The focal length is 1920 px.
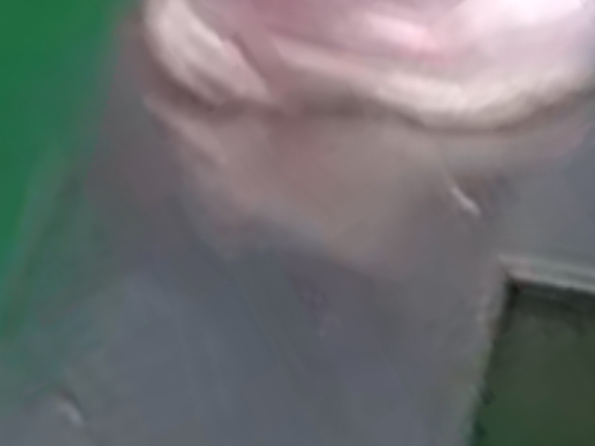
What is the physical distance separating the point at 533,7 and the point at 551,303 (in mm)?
148

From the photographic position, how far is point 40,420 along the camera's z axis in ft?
2.888

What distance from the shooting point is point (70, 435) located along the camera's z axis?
34.42 inches

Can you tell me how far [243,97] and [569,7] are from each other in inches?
6.65

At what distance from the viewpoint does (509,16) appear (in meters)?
0.944

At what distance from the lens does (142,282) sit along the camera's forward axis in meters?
0.937

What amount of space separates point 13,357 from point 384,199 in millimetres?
235

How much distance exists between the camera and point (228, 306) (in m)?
0.944

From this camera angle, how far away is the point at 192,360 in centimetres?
91.2

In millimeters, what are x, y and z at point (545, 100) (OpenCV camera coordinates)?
(123, -61, 951)

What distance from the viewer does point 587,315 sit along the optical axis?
0.913 metres

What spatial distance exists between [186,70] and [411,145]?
0.135m

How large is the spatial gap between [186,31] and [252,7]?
0.118ft

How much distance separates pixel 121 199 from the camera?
1025 millimetres

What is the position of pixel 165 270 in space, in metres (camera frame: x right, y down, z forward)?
(-0.066, 0.024, 0.968)

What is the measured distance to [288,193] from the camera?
1.044 metres

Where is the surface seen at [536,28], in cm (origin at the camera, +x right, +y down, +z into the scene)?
(11.8, -9.6, 94.3)

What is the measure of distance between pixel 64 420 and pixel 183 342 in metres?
0.072
